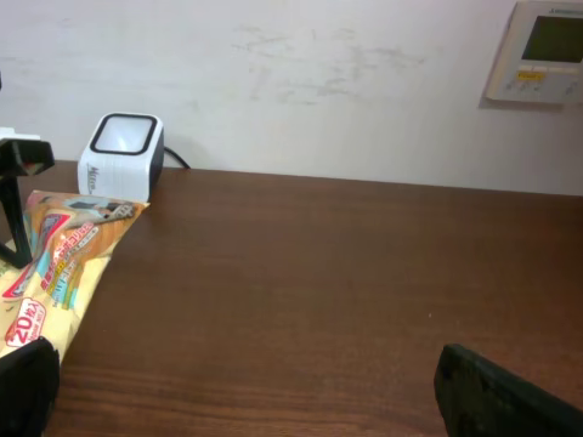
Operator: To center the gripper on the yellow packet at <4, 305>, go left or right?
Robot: For the yellow packet at <4, 305>, it's left.
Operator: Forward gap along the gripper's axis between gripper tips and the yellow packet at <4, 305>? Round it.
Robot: Around 17 centimeters forward.
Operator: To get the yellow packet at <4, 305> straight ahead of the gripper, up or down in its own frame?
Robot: It's down in the gripper's frame.
